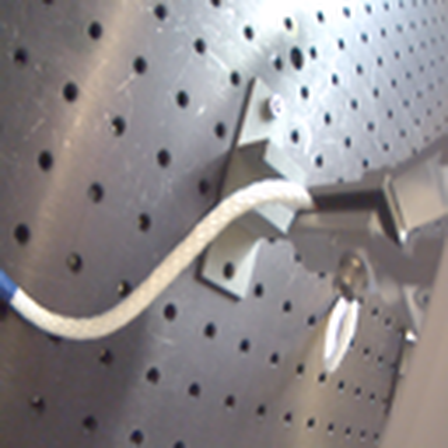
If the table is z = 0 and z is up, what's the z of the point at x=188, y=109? 0.0 centimeters
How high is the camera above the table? 15.6 centimeters
